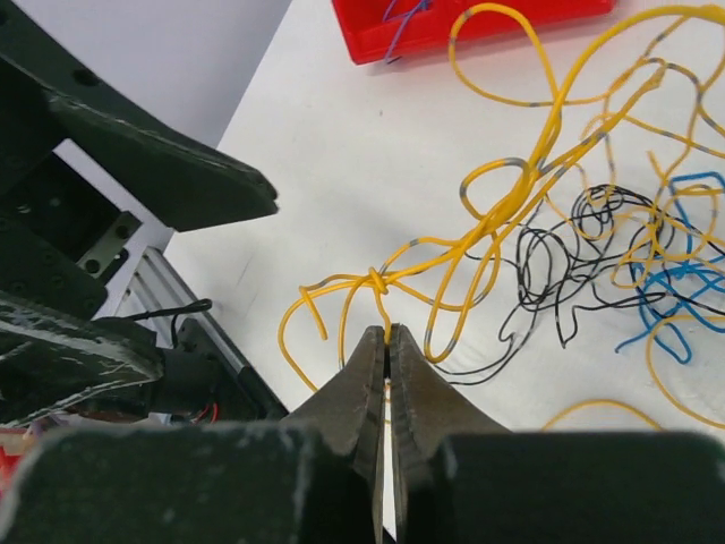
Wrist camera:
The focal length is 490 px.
Order the spot at 631,273 and the spot at 521,60 by distance to the camera: which is closest? the spot at 631,273
Depth difference? the spot at 705,134 vs. the spot at 54,217. Roughly is fine. approximately 6 centimeters
Farther one, the spot at 1,329 or the spot at 451,217? the spot at 451,217
Estimate the camera's range to the spot at 604,240. Roughly is fine. approximately 28 centimeters
How far is the spot at 54,217 to the spot at 451,217? Roughly is fine. approximately 25 centimeters
Q: distance between the spot at 1,329 and the spot at 521,60? Roughly is fine. approximately 36 centimeters
